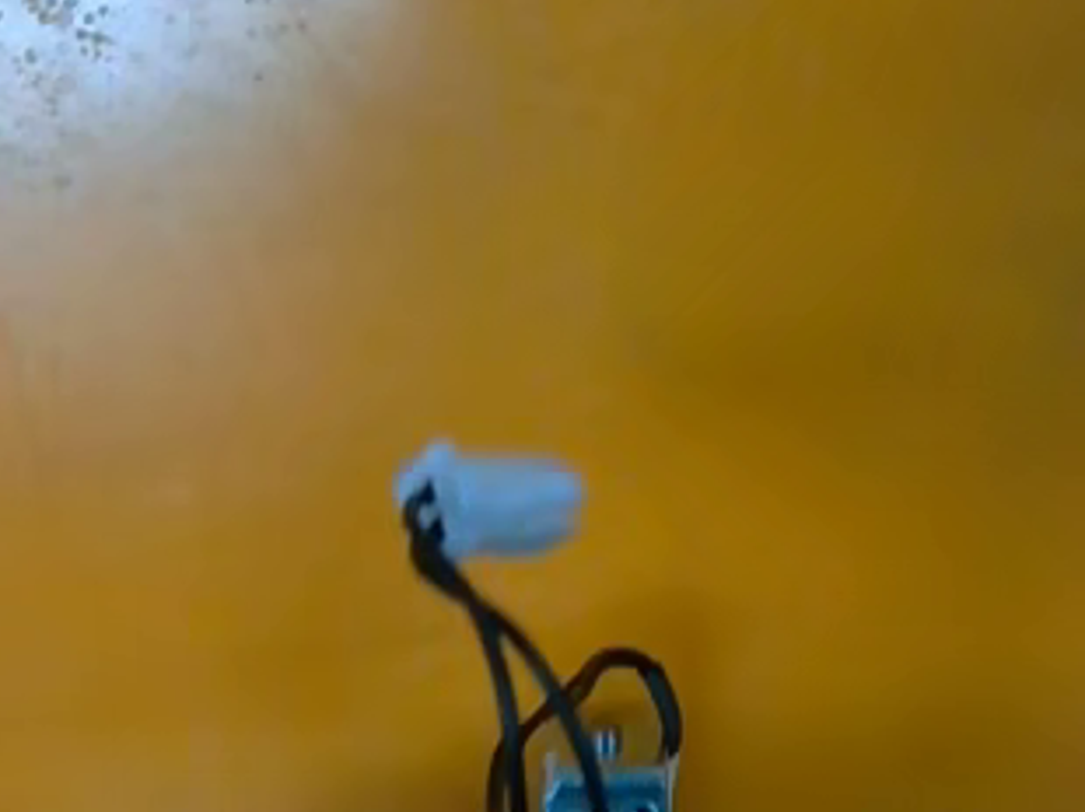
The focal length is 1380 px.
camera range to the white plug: 11.8cm
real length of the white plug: 1.5cm
